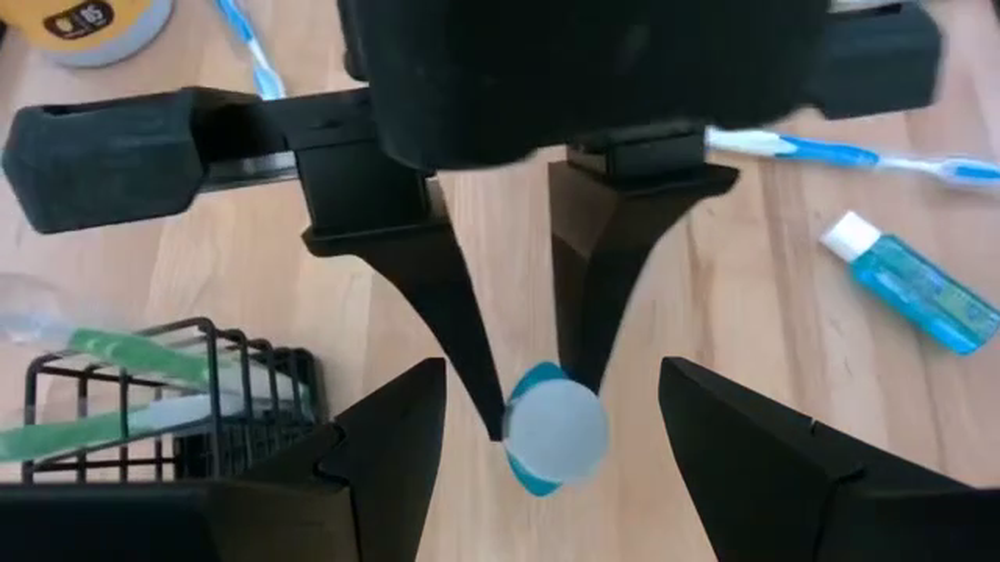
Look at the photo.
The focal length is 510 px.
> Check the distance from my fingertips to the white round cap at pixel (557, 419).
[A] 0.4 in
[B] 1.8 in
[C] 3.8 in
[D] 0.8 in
[A] 0.4 in
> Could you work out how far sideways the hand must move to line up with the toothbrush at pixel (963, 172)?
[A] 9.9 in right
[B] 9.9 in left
[A] 9.9 in right
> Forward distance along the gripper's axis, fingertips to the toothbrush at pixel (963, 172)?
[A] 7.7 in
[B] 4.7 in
[A] 7.7 in
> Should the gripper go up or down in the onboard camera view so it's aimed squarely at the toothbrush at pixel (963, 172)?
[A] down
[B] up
[B] up
